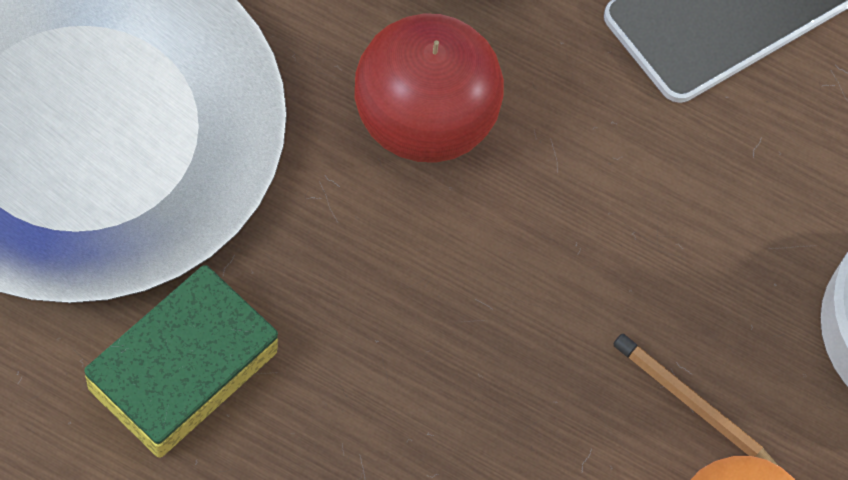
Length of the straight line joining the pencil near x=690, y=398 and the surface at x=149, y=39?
roughly 36.9cm
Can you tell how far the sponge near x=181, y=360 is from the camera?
Its depth is about 100.2cm.
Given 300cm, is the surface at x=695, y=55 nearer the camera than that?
Yes
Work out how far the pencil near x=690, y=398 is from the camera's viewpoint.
Its depth is about 103.6cm.
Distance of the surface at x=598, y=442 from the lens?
That's 103.0cm.
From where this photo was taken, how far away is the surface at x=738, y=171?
It's about 110.9cm away.
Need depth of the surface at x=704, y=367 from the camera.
I'd estimate 105.4cm.
